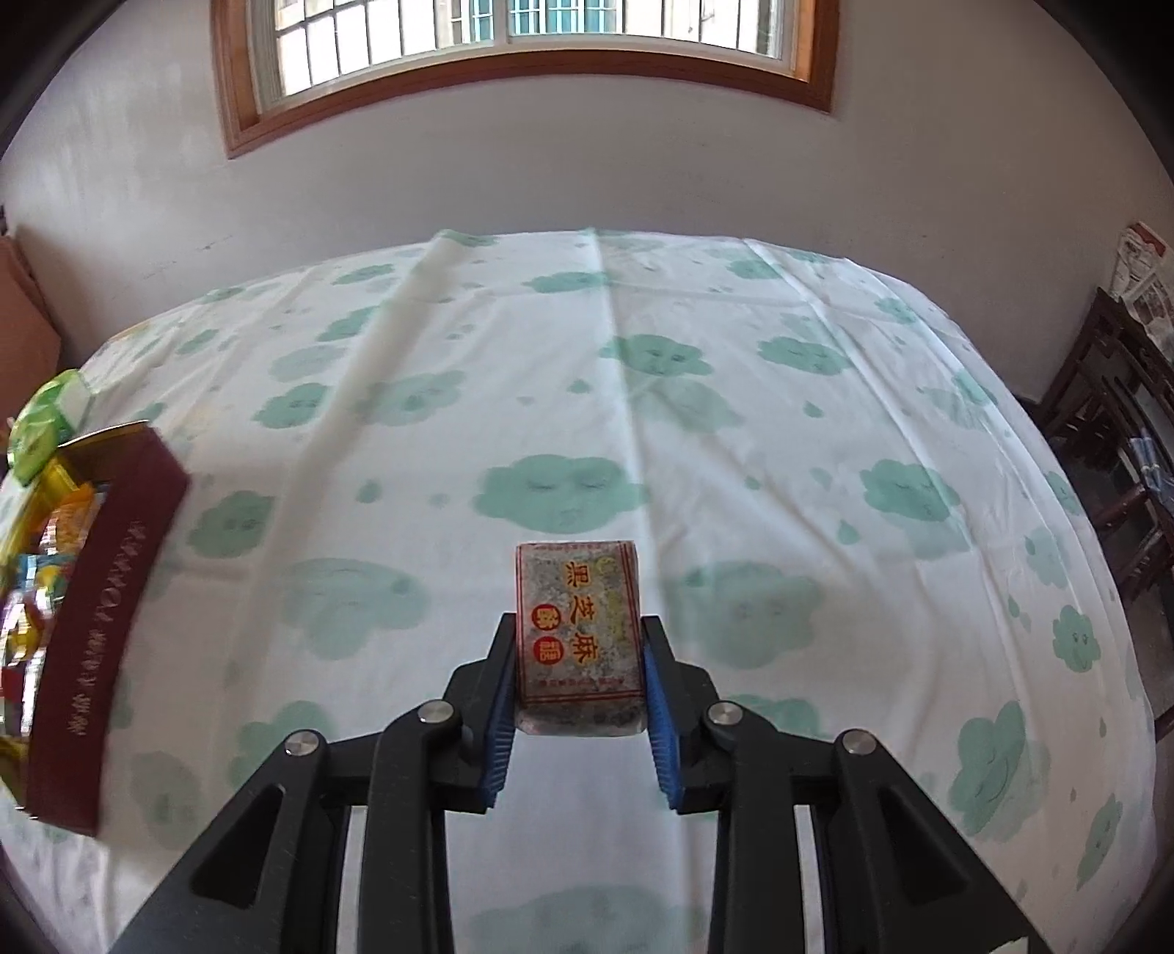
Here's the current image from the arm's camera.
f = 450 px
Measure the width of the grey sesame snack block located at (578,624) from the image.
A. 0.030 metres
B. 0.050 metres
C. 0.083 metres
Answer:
A
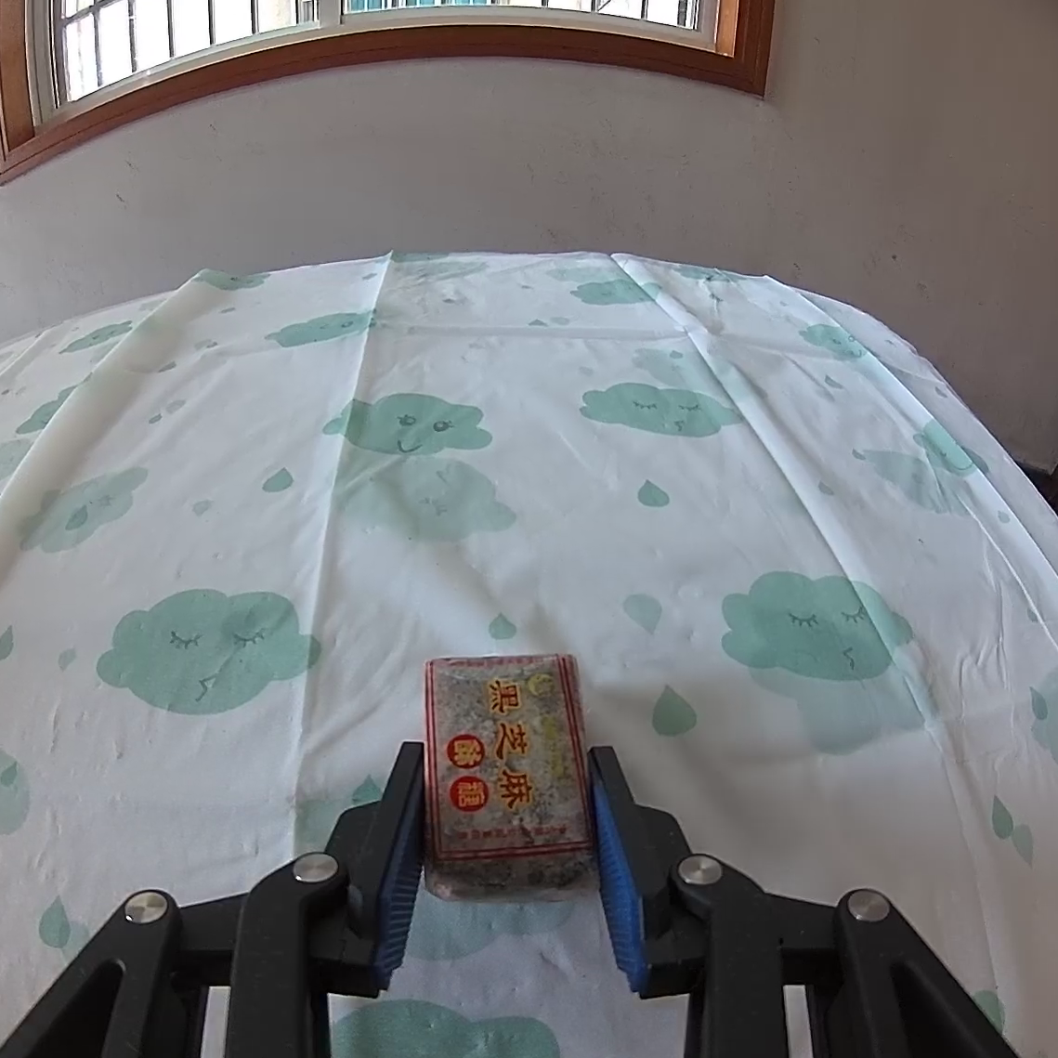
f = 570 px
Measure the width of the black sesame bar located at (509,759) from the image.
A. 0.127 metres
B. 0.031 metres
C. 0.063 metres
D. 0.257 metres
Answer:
B
